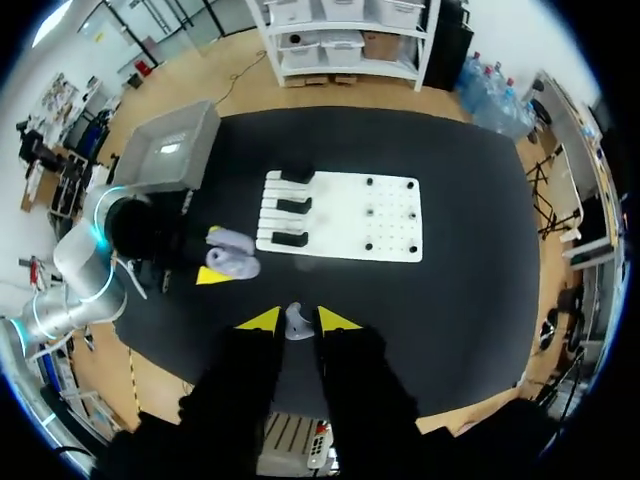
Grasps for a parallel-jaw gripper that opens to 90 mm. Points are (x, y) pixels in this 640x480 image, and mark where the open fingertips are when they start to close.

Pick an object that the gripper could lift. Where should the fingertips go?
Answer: [[295, 220], [297, 198]]

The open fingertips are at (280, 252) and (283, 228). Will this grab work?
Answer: Yes

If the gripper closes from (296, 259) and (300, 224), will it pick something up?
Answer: Yes

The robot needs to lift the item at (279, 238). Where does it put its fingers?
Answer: [[291, 253], [294, 230]]

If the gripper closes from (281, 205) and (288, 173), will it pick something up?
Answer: No

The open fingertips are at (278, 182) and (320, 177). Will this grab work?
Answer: Yes

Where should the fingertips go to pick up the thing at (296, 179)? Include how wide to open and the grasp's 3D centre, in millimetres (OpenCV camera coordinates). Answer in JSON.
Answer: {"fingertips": [[276, 181], [323, 175]], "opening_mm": 89, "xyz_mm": [-15, -103, 385]}

